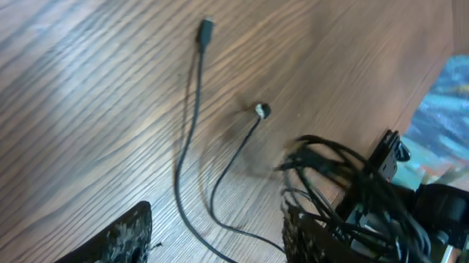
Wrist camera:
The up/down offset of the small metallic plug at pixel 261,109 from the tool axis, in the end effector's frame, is 4.8 cm down.
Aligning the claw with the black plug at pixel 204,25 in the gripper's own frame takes 1.6 cm left and 5.2 cm up.
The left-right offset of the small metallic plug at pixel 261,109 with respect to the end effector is 5.0 cm right.
